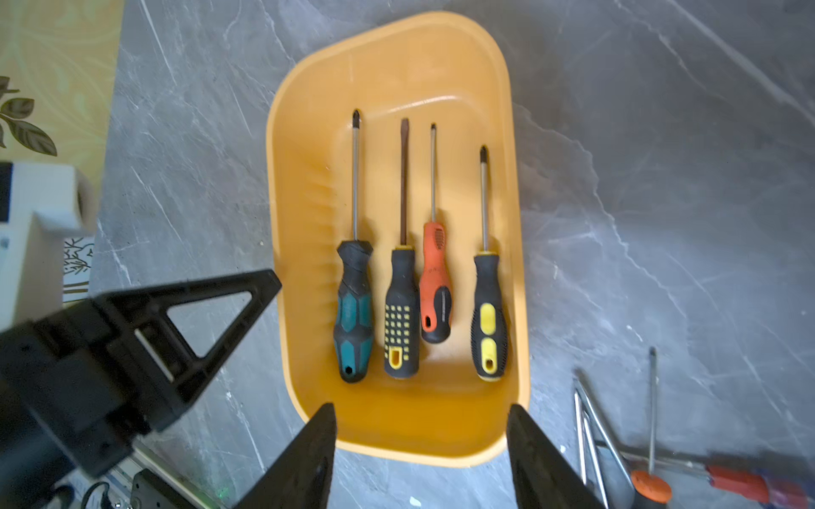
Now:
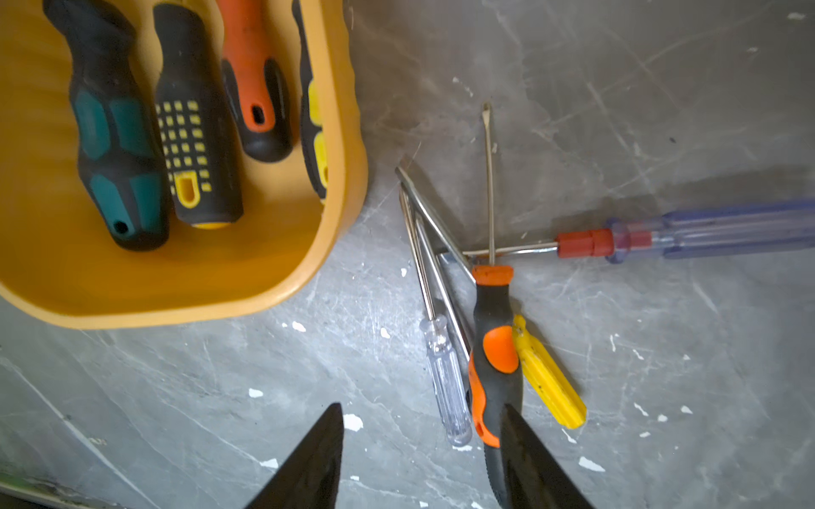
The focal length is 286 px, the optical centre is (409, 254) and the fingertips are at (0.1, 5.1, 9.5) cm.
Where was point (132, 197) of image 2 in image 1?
[358, 354]
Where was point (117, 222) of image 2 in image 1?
[347, 367]
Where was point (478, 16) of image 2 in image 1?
[653, 291]
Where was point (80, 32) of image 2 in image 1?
[351, 260]
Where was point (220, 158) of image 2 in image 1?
[415, 340]
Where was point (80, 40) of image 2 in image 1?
[351, 265]
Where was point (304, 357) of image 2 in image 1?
[463, 487]
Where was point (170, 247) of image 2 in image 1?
[368, 382]
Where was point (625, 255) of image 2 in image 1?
[780, 508]
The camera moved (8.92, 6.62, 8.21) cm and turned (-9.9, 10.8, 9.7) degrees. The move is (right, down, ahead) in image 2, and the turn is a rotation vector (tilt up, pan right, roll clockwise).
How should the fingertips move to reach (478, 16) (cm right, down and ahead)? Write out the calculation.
Same point in image 1: (653, 291)
Lens distortion: small, but non-square pixels can throw off triangulation
Depth ≈ 13.1 cm
Right of the camera ≈ 3.1 cm
Down from the camera ≈ -10.2 cm
Offset = (right, down, depth) - fingertips = (3.1, -10.2, 13.1) - (0.1, 5.1, 9.5) = (3.0, -15.3, 3.6) cm
Between the fingers? no
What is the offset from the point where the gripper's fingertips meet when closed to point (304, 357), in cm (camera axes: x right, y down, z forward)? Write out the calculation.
Same point in image 1: (463, 487)
Lens distortion: small
With the camera's turn undone = (463, 487) rotated by (9.9, -10.8, -9.7) degrees = (435, 404)
Shift in x = 435 - 304 = 131 px
Pixels from centre = 435 - 409 = 26 px
Depth = (focal length · move right - pixels from centre · move ahead) / shift = (286 · 8.92 - 26 · 8.21) / 131 = (2551.12 - 213.46) / 131 = 2337.66 / 131 = 17.8 cm
Right of the camera ≈ -6.6 cm
Down from the camera ≈ 6.0 cm
Offset = (right, down, depth) - fingertips = (-6.6, 6.0, 17.8) - (0.1, 5.1, 9.5) = (-6.7, 0.9, 8.3) cm
Between the fingers? no
